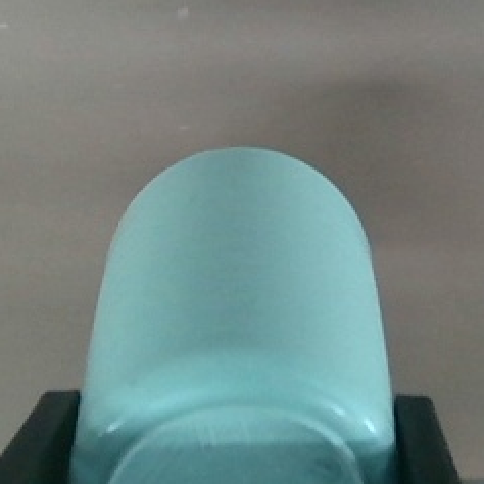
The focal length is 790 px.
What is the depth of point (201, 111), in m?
0.390
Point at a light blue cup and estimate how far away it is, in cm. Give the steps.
Position in the image: (233, 454)
Edges: (82, 391), (389, 391)
Span in the image = 389 − 82 = 307 px
True span ≈ 5.4 cm
Depth = focal length × true span ÷ span in the image = 790 × 5.4 ÷ 307 = 13.9 cm
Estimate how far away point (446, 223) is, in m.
0.405
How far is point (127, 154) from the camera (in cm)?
39.8
